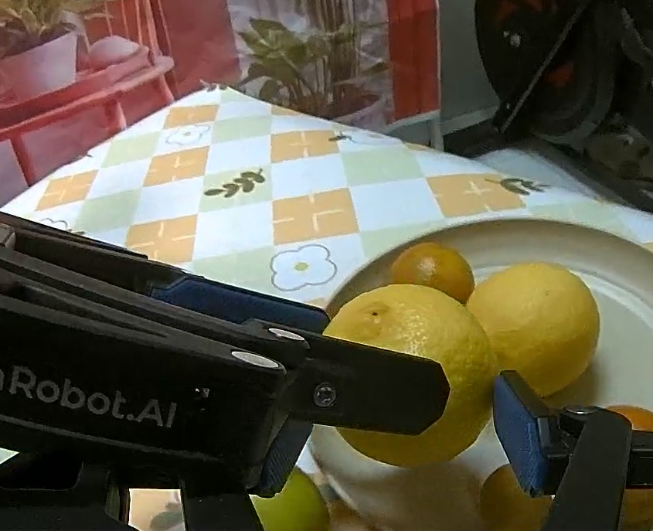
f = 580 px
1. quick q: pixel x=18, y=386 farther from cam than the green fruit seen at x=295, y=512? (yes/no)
No
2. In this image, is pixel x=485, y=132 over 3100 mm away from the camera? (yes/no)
No
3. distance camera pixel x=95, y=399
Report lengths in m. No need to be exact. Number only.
0.08
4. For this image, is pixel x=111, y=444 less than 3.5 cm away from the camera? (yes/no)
No
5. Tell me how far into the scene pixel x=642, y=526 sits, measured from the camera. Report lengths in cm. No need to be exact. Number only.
16
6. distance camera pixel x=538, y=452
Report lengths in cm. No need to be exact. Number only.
10
